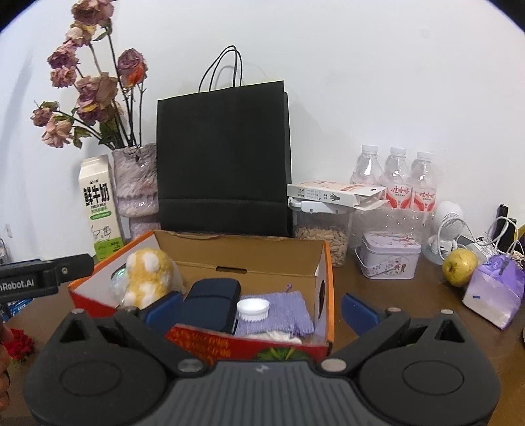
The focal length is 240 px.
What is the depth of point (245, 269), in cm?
43.0
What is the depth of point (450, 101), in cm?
35.0
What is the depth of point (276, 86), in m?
0.320
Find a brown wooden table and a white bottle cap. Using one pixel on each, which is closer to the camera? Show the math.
Brown wooden table: at (393, 301), depth ~ 32.6 cm
White bottle cap: at (252, 309), depth ~ 28.3 cm
Comparison: 28.3 < 32.6
Closer: white bottle cap
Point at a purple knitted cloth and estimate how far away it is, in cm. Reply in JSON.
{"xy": [279, 311], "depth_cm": 30.0}
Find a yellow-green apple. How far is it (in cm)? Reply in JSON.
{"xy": [459, 266], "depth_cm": 31.0}
